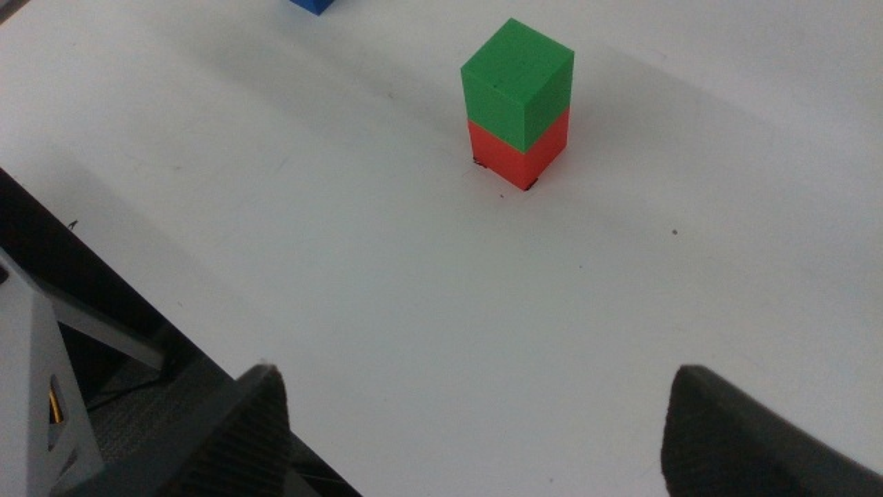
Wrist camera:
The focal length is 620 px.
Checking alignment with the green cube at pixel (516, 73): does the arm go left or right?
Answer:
Right.
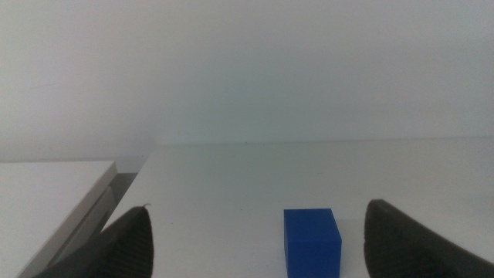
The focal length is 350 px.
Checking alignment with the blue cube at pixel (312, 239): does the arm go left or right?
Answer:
Right.
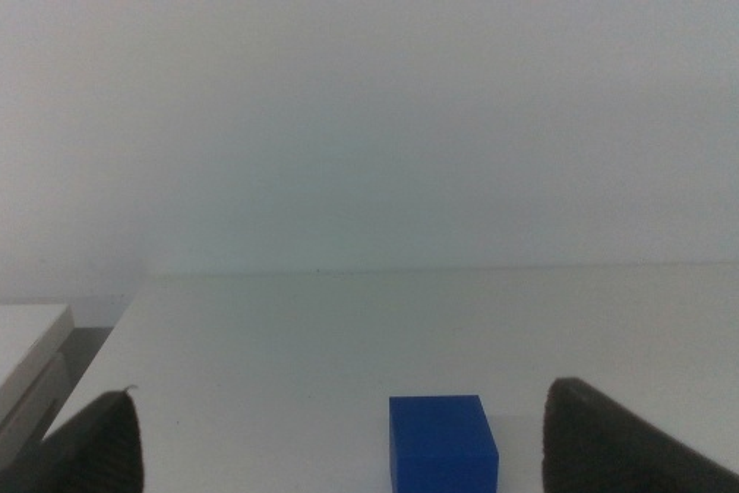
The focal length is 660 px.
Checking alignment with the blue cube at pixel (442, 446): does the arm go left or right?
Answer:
Right.
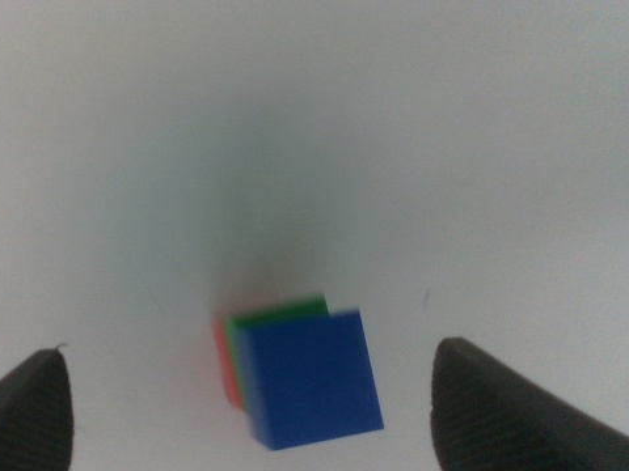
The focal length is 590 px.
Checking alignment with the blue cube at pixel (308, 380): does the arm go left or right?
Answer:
Right.
